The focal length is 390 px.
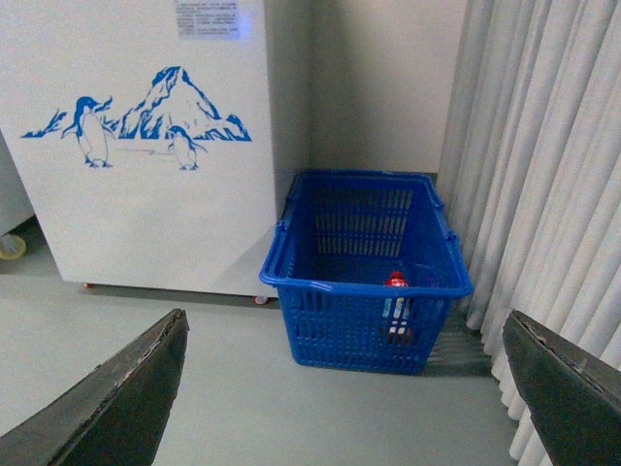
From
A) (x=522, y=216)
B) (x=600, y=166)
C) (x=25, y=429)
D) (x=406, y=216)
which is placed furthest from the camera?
(x=406, y=216)

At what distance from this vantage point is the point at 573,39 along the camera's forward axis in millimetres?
479

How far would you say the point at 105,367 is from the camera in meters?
0.077

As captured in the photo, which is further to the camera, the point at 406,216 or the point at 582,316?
the point at 406,216

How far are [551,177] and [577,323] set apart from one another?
201 mm

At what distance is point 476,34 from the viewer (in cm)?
76.8

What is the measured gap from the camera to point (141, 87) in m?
0.629

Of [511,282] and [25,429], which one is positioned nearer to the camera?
[25,429]

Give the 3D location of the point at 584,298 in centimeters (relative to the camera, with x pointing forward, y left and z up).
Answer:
(47.7, -34.1, -7.6)

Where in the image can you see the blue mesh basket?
(292, 277)

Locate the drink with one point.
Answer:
(397, 282)

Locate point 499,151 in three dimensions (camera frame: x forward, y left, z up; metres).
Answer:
(0.703, -0.345, 0.157)

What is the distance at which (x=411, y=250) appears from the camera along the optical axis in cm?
91.2

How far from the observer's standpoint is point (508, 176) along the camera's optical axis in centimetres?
67.1

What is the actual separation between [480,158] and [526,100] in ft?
0.780

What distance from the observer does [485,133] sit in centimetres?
77.3

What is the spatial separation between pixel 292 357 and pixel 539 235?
1.674ft

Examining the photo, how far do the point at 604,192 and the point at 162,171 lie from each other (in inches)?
26.39

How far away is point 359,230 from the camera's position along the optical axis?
1008 millimetres
